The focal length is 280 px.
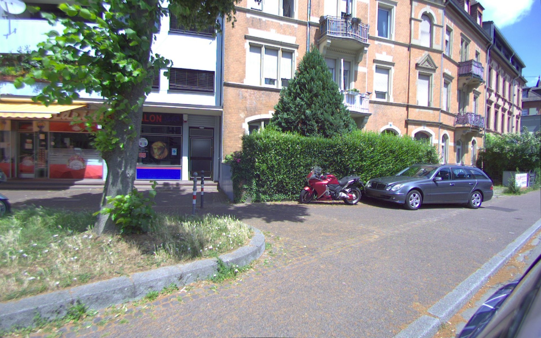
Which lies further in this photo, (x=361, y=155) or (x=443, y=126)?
(x=443, y=126)

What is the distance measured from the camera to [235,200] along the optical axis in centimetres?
878

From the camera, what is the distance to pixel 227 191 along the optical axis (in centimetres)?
1018

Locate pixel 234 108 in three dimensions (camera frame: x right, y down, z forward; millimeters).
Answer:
(-1497, -2543, 12766)

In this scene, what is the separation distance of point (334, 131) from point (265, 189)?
331cm

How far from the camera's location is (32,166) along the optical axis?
12905 millimetres

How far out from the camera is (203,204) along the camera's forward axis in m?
8.47

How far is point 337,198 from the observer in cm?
914

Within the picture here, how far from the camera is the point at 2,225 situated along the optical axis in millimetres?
3950

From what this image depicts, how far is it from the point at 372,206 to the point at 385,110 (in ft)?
28.4

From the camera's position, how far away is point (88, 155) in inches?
503

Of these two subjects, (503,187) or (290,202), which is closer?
(290,202)

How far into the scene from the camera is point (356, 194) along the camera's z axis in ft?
29.8

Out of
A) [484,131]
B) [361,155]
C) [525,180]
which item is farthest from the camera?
[484,131]

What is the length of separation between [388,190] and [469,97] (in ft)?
55.0

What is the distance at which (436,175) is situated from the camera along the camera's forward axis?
9069 millimetres

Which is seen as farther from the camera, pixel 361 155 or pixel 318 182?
pixel 361 155

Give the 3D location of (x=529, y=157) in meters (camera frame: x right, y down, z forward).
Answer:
(18.91, -0.55, 20.10)

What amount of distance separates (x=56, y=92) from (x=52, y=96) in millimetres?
249

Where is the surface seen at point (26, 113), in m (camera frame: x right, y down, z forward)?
(-8.56, -1.80, 9.95)

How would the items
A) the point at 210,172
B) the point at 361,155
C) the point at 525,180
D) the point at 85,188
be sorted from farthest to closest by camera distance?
the point at 525,180 → the point at 210,172 → the point at 85,188 → the point at 361,155

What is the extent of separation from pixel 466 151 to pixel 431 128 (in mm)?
6271

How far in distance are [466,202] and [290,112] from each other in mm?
6828
